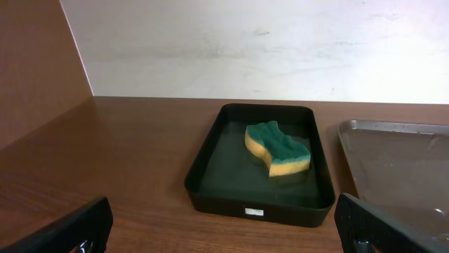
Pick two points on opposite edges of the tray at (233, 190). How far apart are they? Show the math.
Actual span ≈ 19.1 cm
Opposite edges: (199, 152), (328, 170)
Span in pixels = √((328 − 199)² + (170 − 152)²) = 130 px
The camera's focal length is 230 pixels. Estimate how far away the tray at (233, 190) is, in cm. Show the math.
Depth = focal length × actual span ÷ span in pixels = 230 × 19.1 ÷ 130 = 33.8 cm
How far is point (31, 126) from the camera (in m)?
0.531
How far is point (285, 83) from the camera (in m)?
0.594
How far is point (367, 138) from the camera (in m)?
0.435
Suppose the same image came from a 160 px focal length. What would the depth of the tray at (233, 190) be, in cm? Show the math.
Depth = focal length × actual span ÷ span in pixels = 160 × 19.1 ÷ 130 = 23.5 cm
